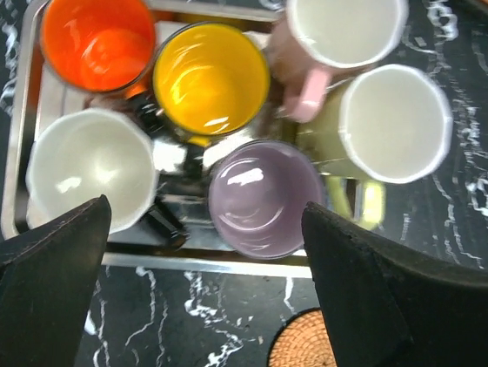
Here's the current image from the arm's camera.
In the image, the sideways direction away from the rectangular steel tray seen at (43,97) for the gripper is right.
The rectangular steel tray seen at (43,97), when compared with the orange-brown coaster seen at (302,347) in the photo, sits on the left.
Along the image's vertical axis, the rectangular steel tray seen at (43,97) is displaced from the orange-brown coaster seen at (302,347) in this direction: up.
